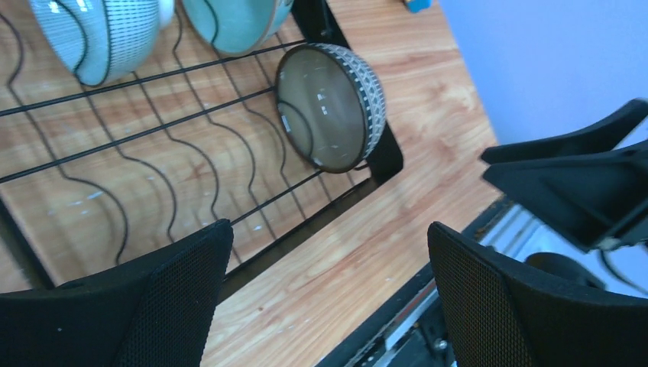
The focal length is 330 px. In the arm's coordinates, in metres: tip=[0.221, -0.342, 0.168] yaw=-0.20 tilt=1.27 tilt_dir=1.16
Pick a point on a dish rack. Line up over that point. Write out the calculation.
Dish rack: at (151, 154)
Where the gripper would land: (219, 258)
Gap right in the image ≈ -0.066 m
Gap up in the image ≈ 0.074 m
Image right, in the arm's axes = (cos(yaw), sin(yaw)) = (cos(-0.20), sin(-0.20)) = (0.980, -0.199)
Image up, in the arm's axes = (-sin(yaw), cos(yaw)) = (0.199, 0.980)
Move = gap right × image right + gap up × image up = -0.066 × (0.980, -0.199) + 0.074 × (0.199, 0.980) = (-0.050, 0.086) m
New position = tip + move = (0.221, -0.342) + (-0.050, 0.086) = (0.171, -0.256) m
Length of the move = √((-0.050)² + 0.086²) = 0.099 m
Lined up before the move (within 0.02 m)? 0.099 ≥ 0.02, so no
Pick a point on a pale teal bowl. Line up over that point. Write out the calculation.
Pale teal bowl: at (234, 23)
Where the gripper would land: (219, 258)
Gap right in the image ≈ -0.028 m (measured parallel to the ground, though from here the point appears right of the landing spot)
Gap up in the image ≈ 0.197 m
Image right, in the arm's axes = (cos(yaw), sin(yaw)) = (cos(-0.20), sin(-0.20)) = (0.980, -0.199)
Image up, in the arm's axes = (-sin(yaw), cos(yaw)) = (0.199, 0.980)
Move = gap right × image right + gap up × image up = -0.028 × (0.980, -0.199) + 0.197 × (0.199, 0.980) = (0.012, 0.199) m
New position = tip + move = (0.221, -0.342) + (0.012, 0.199) = (0.233, -0.143) m
Length of the move = √(0.012² + 0.199²) = 0.199 m
Lined up before the move (within 0.02 m)? 0.199 ≥ 0.02, so no
